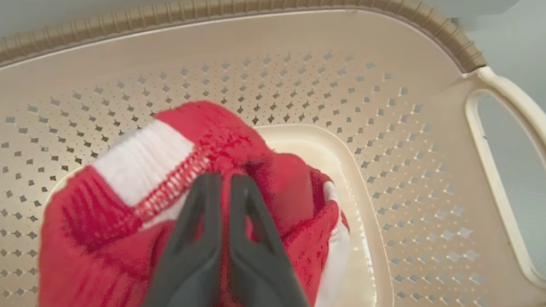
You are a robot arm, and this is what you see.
- Depth check: which is nearer the camera, the spot at pixel 68,79 or the spot at pixel 241,103?
- The spot at pixel 68,79.
- depth of the spot at pixel 374,88
[millimeters]
- 245 mm.
- distance camera the spot at pixel 302,24
[millimeters]
- 234 mm.
- i need the depth for the spot at pixel 423,95
[millimeters]
- 218 mm.
- Taking depth into account, what's the distance between the spot at pixel 137,41 and the spot at pixel 332,59, in millimeters?
- 109 mm.
